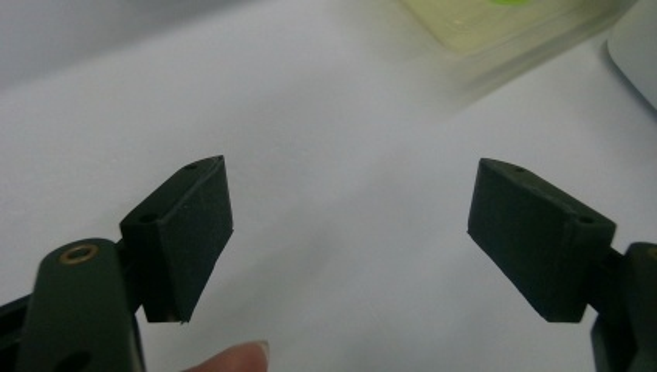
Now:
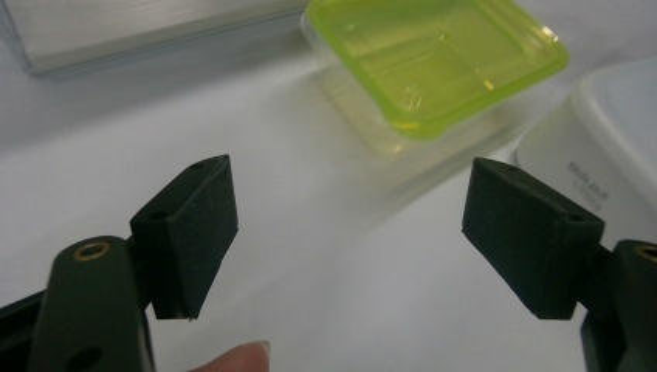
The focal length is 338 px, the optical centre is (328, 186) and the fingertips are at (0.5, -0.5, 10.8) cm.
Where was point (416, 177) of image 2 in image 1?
[493, 69]
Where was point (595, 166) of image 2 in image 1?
out of view
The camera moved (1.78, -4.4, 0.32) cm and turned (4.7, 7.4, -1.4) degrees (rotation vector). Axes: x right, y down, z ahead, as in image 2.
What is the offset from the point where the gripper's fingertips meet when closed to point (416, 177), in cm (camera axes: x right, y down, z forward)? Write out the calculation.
Same point in image 1: (493, 69)
Lens distortion: small
Without the rotation = (493, 69) rotated by (-4.7, -7.4, 1.4) degrees = (441, 108)
Shift in y = 108 - 177 = -69 px
Pixels from centre = 108 - 186 = -78 px
Depth = (focal length · move down - pixels from centre · move ahead) / shift = (338 · (-4.4) - (-78) · 0.32) / (-69) = (-1487.2 - (-24.96)) / (-69) = -1462.24 / (-69) = 21.2 cm
Right of the camera = (x - centre x) · depth / focal length = (416 - 328) · 21.2 / 338 = 5.5 cm
Down from the camera = (y - centre y) · depth / focal length = (177 - 186) · 21.2 / 338 = -0.6 cm
Offset = (right, down, depth) - fingertips = (5.5, -0.6, 21.2) - (0.5, -0.5, 10.8) = (5.0, -0.1, 10.4) cm
Would closing now pinch that exact spot? no
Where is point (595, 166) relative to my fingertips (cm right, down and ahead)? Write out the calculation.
Same point in image 1: out of view, so can't triangulate
Depth by eye ≈ 17.3 cm
Right of the camera ≈ 13.9 cm
Down from the camera ≈ -1.0 cm
Offset = (right, down, depth) - fingertips = (13.9, -1.0, 17.3) - (0.5, -0.5, 10.8) = (13.4, -0.5, 6.5) cm
Would closing now pinch that exact spot? no
